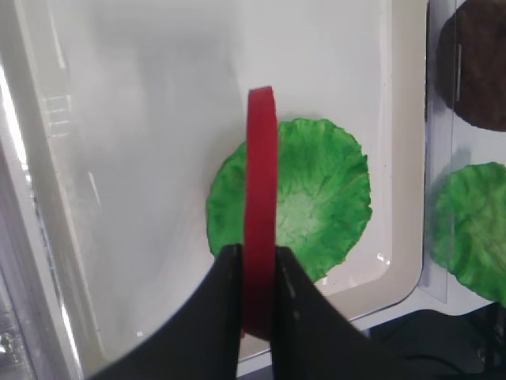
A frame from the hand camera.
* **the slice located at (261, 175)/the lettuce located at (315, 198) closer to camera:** slice
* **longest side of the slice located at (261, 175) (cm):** 6.7
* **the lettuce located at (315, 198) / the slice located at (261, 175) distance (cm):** 16.7
